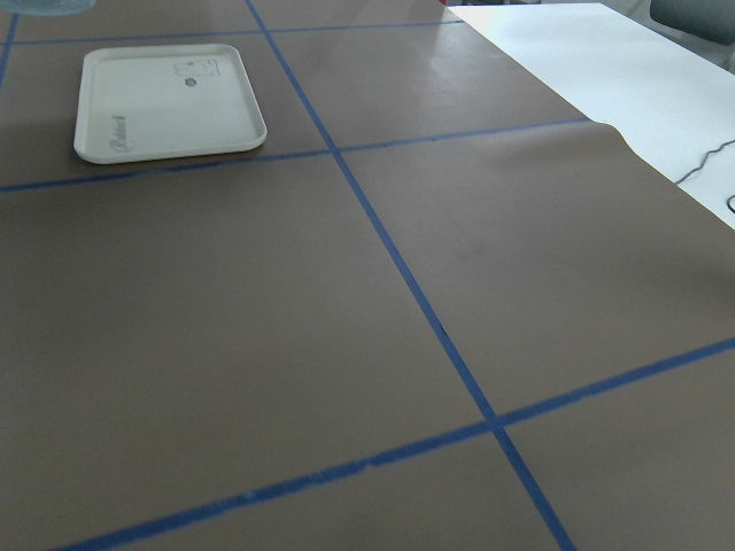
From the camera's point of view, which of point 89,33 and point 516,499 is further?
point 89,33

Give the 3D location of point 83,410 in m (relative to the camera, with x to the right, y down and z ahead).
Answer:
(-0.207, 0.099, 0.384)

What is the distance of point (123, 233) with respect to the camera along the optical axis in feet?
1.724

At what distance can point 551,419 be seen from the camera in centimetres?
41.1

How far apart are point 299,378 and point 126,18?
2.687 ft

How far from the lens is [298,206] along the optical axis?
0.581 meters

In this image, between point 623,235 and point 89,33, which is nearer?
point 623,235

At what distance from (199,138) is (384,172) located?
0.774 ft

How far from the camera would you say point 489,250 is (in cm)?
55.1

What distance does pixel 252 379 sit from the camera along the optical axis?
0.415m

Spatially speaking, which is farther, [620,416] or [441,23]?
[441,23]

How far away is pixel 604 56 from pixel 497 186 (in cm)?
84.5

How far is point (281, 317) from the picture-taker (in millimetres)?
463

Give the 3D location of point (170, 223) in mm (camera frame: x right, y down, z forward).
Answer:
(-203, -52, 543)

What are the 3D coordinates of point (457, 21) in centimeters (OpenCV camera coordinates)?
(17.6, -50.2, 105.4)

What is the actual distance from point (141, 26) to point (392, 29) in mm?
442

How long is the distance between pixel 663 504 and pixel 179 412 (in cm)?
34.9

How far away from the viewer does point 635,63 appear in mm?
1244

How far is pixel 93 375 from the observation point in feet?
1.331

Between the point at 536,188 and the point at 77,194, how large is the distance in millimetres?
519

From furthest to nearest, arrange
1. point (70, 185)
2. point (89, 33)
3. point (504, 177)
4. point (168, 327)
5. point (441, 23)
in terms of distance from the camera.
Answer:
1. point (441, 23)
2. point (89, 33)
3. point (504, 177)
4. point (70, 185)
5. point (168, 327)

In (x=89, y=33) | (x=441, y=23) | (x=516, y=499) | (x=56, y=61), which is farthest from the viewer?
(x=441, y=23)

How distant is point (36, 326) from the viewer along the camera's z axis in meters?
0.434
